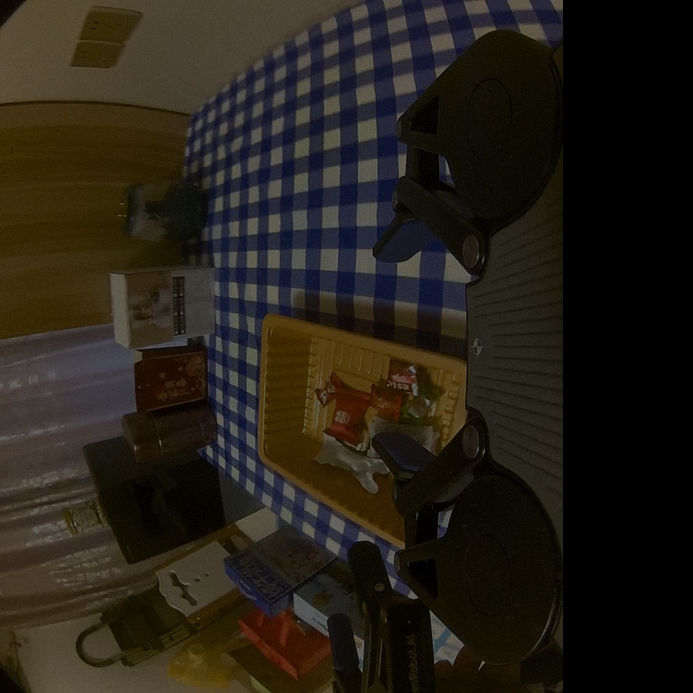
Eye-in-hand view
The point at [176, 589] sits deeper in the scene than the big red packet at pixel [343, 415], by 69.8 cm.
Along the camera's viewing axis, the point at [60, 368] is 117.9 cm out.
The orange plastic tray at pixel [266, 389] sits 43.8 cm from the camera.
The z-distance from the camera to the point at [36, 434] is 110.9 cm.
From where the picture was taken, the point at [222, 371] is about 64.0 cm away.
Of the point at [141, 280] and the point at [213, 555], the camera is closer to the point at [141, 280].
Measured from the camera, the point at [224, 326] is 61.3 cm away.
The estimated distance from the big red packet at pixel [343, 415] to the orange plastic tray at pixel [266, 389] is 11.4 cm.
